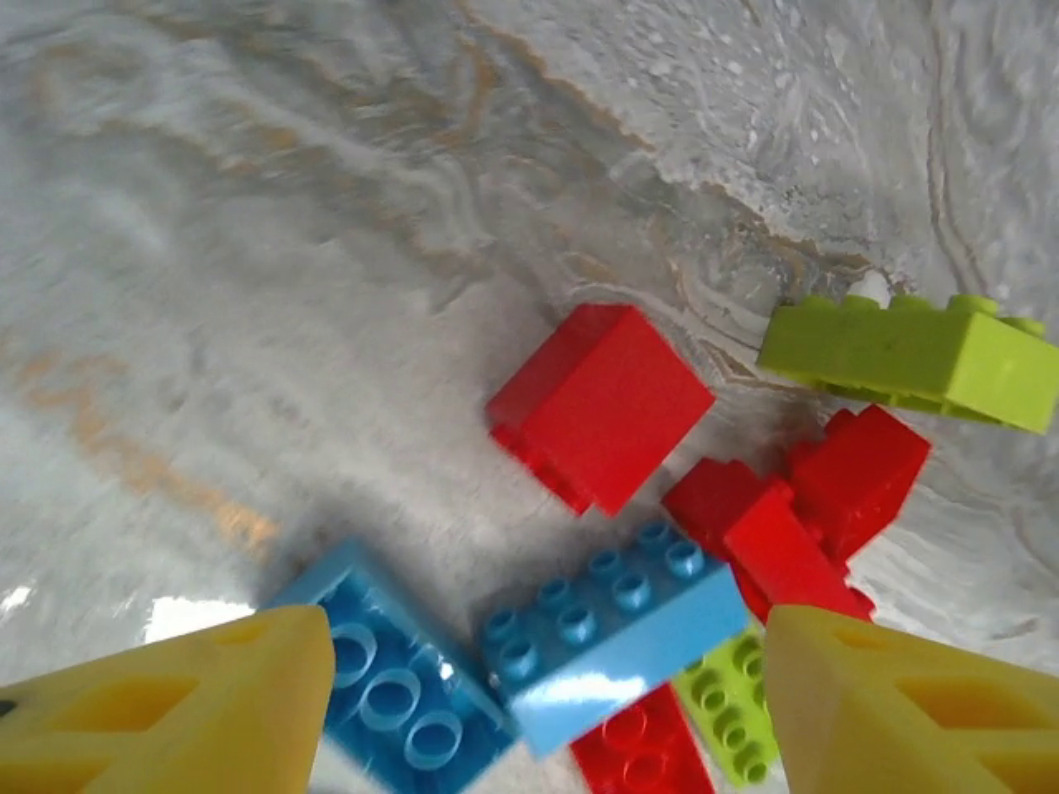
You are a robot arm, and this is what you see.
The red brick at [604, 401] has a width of 4 centimetres.
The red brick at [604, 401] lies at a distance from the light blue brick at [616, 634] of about 6 centimetres.
